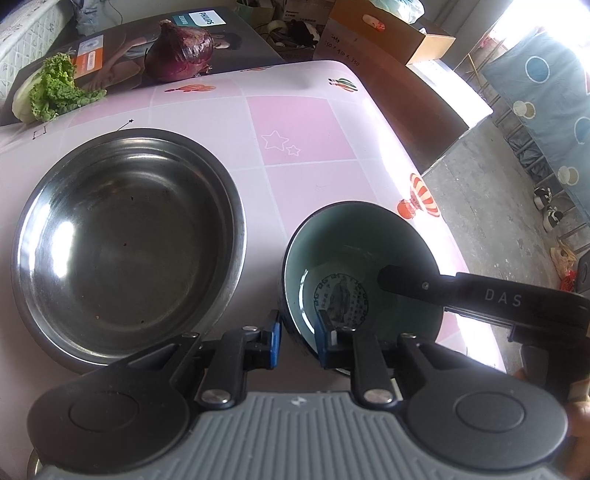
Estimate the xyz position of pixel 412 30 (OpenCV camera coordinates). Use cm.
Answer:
(30.1, -57.9, 49.4)

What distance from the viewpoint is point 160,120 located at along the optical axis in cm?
22.4

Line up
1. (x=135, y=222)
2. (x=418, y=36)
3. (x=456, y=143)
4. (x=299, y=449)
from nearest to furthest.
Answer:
(x=299, y=449) → (x=135, y=222) → (x=418, y=36) → (x=456, y=143)

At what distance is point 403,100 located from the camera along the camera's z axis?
667 mm

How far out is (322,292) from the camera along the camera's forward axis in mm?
180

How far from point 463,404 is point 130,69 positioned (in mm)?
525

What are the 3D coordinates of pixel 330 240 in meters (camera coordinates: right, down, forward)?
(0.022, -0.008, 0.181)

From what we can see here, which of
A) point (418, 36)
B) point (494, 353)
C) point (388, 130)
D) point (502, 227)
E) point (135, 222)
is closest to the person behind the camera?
point (135, 222)

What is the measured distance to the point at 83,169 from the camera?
0.15 m

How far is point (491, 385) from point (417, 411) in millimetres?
25

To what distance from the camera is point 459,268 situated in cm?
26.5

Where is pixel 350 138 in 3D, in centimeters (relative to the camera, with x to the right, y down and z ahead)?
(5.8, -12.5, 28.1)

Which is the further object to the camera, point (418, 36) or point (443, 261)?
point (418, 36)

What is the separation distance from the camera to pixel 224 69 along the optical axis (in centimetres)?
35.4

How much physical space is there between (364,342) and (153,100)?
0.990ft

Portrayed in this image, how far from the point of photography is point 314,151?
25.9 cm

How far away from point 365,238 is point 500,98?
236.9cm

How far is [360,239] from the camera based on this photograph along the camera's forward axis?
0.18m

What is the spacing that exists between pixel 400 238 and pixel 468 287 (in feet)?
0.20

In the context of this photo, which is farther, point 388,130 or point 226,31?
point 226,31

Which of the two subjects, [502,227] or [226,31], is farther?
[502,227]

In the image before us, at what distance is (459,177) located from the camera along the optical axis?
3.711 ft

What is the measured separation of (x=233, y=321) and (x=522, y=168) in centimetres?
231.7
